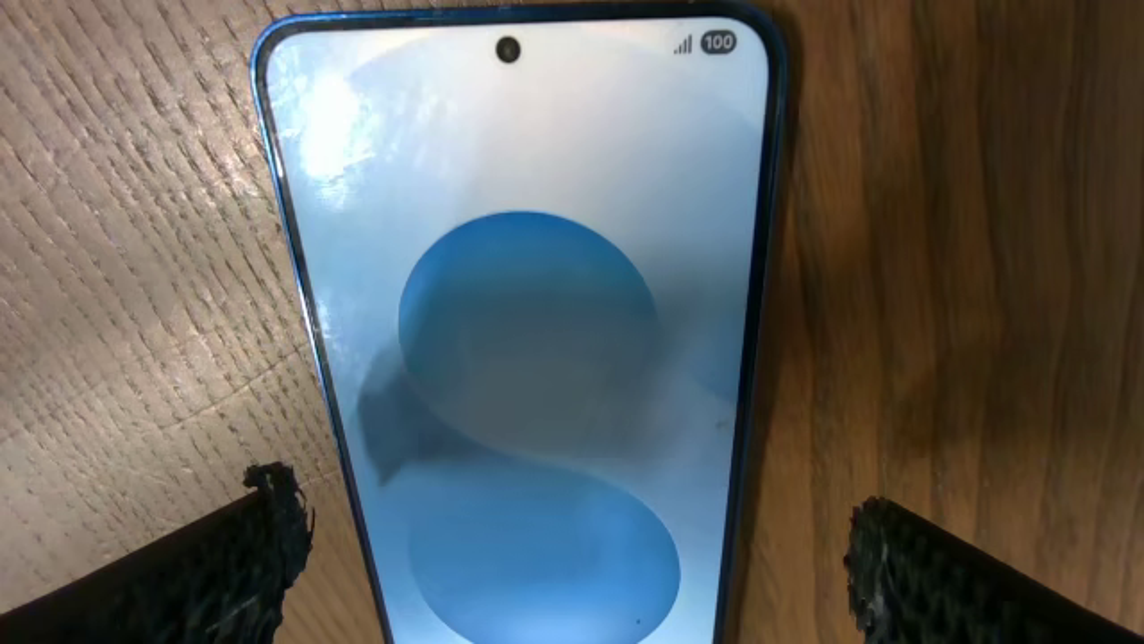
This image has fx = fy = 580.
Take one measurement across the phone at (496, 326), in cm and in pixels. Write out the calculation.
Actual span: about 7.5 cm
Edges: (310, 331), (759, 321)
Span in the image = sqrt((759 - 310)^2 + (331 - 321)^2) = 449 px
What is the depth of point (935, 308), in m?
0.101
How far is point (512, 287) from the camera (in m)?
0.094
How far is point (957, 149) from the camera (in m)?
0.090
